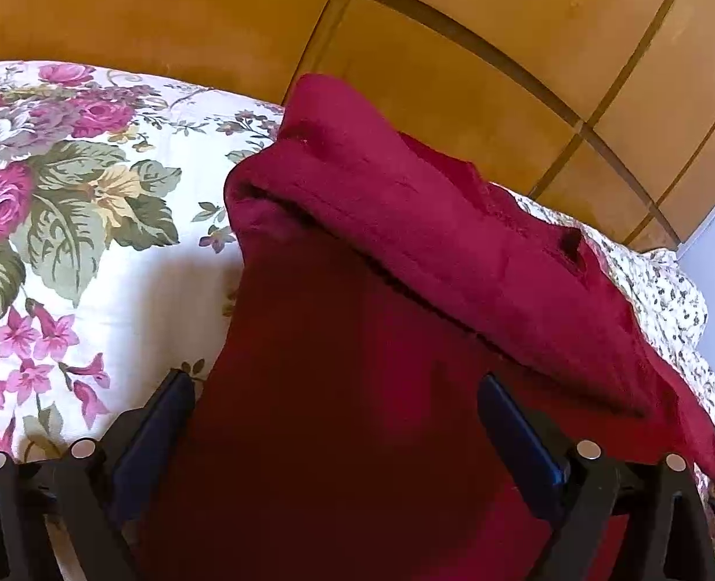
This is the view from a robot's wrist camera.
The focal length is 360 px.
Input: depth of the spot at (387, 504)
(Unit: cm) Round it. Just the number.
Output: 10
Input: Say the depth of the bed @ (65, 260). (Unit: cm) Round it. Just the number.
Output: 10
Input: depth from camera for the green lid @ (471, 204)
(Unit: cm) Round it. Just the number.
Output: not visible
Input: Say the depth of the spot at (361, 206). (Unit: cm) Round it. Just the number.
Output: 14
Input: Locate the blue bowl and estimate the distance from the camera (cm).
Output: not visible
